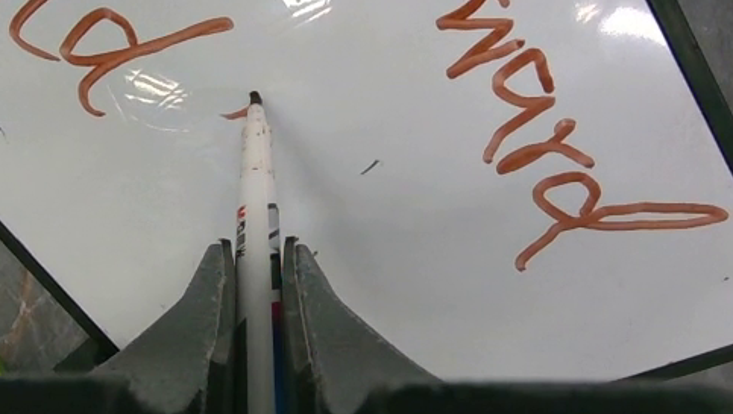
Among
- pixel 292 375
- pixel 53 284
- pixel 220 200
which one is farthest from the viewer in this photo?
pixel 53 284

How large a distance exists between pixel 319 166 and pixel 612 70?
80mm

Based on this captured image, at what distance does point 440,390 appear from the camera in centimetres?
3.5

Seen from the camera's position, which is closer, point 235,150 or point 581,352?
point 235,150

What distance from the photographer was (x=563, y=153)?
0.604ft

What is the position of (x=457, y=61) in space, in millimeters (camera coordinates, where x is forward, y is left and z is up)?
(174, -23, 38)

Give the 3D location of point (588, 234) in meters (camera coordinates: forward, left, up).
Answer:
(0.196, -0.061, -0.007)

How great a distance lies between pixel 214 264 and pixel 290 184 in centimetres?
7.9

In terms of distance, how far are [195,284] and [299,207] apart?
93 millimetres

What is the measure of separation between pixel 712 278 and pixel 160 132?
163mm

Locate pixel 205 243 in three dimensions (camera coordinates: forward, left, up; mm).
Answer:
(208, 52, -12)

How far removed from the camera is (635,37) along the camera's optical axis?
16.8cm

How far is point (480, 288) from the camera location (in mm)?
207

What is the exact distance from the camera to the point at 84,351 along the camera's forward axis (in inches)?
9.48

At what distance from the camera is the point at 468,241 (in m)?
0.200

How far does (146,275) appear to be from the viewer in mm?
216

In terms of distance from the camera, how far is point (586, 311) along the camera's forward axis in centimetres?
20.8

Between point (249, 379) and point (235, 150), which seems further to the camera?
point (235, 150)

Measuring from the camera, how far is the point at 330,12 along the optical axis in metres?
0.169

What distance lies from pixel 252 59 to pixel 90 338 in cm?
13.8

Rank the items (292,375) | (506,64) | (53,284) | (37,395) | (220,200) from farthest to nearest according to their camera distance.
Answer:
(53,284)
(220,200)
(506,64)
(292,375)
(37,395)

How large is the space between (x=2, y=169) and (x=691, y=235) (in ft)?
0.681

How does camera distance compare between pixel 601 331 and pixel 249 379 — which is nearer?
pixel 249 379
